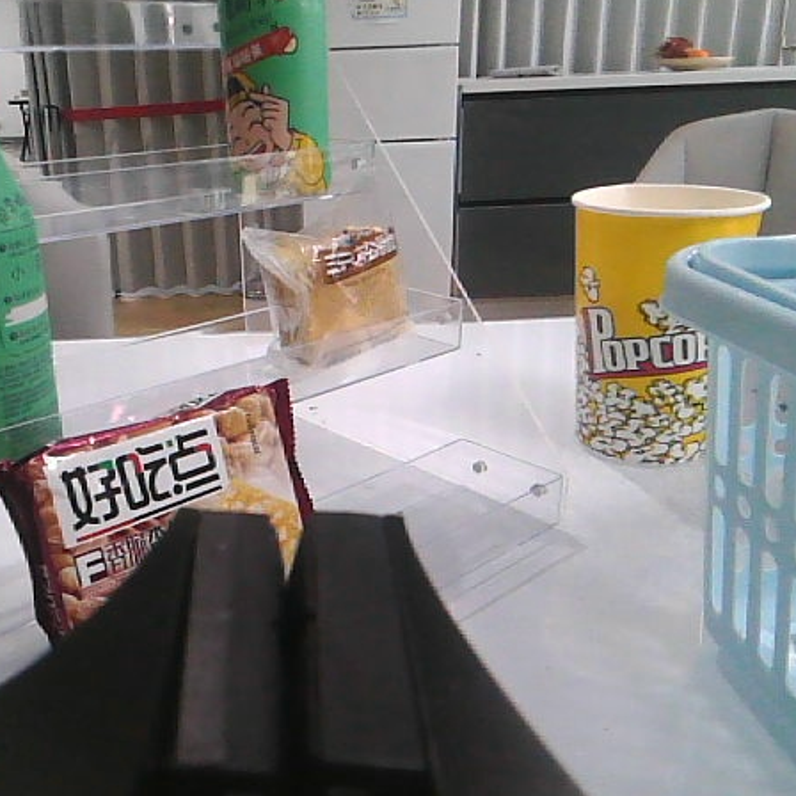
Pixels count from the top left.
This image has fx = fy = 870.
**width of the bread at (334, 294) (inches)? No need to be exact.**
about 3 in

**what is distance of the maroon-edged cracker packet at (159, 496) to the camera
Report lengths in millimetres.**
about 369 mm

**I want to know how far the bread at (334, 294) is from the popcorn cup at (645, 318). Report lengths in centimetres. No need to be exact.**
about 22 cm

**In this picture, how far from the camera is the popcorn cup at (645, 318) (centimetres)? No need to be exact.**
about 56 cm

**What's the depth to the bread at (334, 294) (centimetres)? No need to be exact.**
about 48 cm

